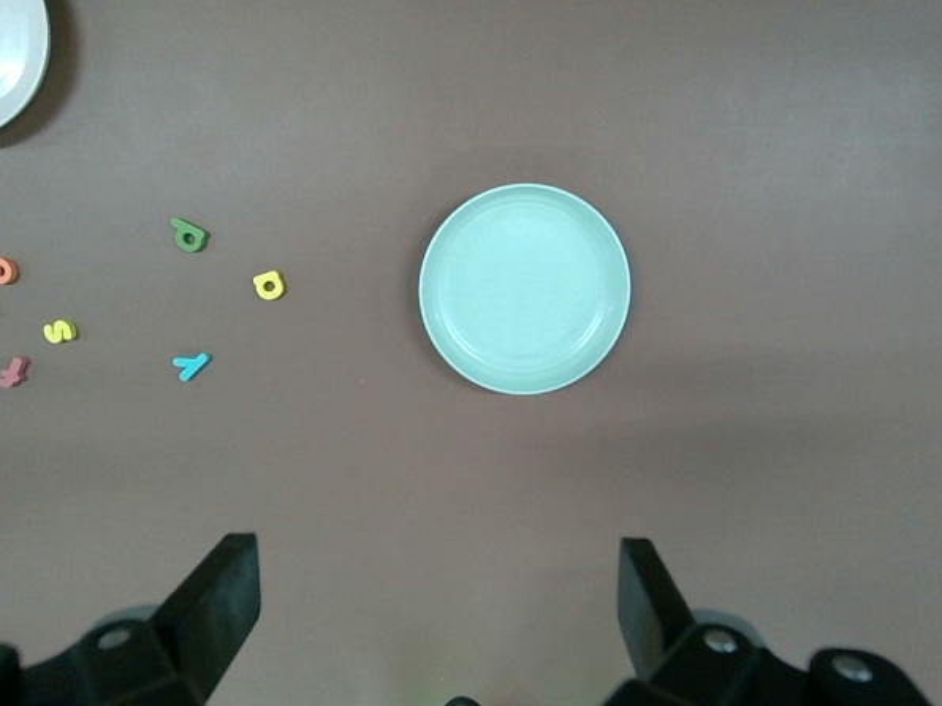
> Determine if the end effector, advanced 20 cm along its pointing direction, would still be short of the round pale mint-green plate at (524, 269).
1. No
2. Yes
2
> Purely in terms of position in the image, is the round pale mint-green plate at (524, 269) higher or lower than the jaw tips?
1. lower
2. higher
2
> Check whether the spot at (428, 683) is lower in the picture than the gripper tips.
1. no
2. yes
2
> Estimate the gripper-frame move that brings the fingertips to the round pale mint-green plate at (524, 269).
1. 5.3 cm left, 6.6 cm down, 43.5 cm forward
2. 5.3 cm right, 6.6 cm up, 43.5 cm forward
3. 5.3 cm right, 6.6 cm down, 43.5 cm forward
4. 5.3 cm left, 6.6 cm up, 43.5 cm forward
2
